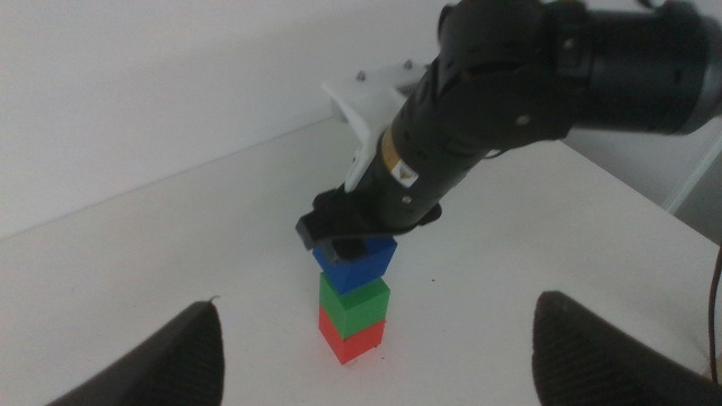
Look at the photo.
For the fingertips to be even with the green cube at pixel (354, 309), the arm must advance 29.7 cm.
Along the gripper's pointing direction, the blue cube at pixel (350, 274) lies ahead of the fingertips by 28.1 cm.
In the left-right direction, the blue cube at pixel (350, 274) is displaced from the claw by 1.3 cm to the left.
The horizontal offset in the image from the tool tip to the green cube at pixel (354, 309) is 1.0 cm to the left.
